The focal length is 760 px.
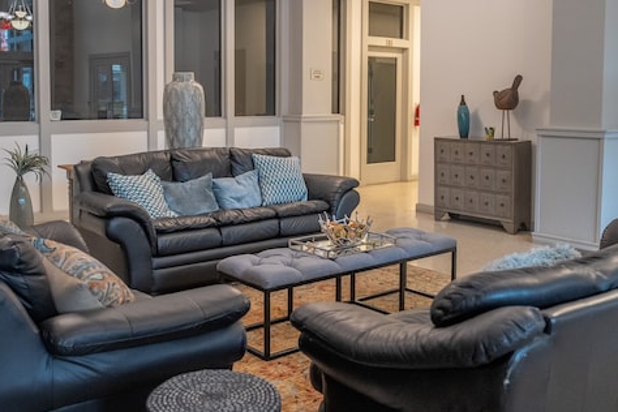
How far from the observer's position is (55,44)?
7.54 m

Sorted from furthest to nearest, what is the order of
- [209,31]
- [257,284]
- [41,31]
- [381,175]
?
[381,175], [209,31], [41,31], [257,284]

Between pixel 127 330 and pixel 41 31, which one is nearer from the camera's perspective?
pixel 127 330

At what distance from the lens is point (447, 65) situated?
8319mm

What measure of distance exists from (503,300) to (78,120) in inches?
259

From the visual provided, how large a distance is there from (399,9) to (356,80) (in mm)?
1365

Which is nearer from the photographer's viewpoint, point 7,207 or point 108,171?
point 108,171

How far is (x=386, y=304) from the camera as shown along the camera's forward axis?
480 cm

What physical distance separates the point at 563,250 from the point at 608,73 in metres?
4.38

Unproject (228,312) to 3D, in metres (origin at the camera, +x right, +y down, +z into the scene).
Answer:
(-0.28, 0.37, 2.65)

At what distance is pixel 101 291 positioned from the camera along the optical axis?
8.75 feet

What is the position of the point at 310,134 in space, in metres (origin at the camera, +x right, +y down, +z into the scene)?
(0.02, -0.86, 9.26)

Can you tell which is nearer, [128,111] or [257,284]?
[257,284]

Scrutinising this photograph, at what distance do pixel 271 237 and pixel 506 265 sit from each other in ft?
9.91

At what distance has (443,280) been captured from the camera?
17.6ft

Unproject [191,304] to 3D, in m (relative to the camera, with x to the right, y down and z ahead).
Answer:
(-0.40, 0.34, 2.61)

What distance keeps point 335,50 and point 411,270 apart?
17.8 ft

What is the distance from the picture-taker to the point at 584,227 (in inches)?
261

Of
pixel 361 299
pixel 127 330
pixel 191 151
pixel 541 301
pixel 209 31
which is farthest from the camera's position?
pixel 209 31

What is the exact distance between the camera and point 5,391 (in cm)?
222

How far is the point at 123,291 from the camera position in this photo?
2.76 meters

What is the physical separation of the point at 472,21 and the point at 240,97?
283 cm

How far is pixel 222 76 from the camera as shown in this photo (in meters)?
8.84
